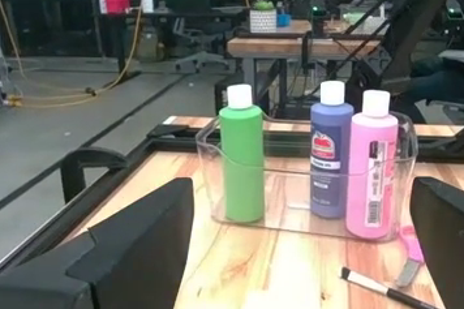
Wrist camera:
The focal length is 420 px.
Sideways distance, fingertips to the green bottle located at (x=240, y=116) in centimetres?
Left by 4.6 cm.
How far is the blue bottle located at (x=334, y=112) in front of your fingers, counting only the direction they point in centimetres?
35.2 cm.
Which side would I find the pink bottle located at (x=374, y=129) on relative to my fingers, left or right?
Right.
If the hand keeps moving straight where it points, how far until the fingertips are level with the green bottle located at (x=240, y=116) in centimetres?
34.3 cm.
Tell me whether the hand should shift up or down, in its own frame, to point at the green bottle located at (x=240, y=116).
Down.
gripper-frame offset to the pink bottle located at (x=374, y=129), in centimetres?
Right by 9.5 cm, then down by 10.0 cm, then forward by 31.2 cm.
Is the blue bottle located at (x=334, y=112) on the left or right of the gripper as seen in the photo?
Right.
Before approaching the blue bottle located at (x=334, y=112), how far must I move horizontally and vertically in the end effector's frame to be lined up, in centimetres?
Right by 5.9 cm, then down by 9.6 cm.
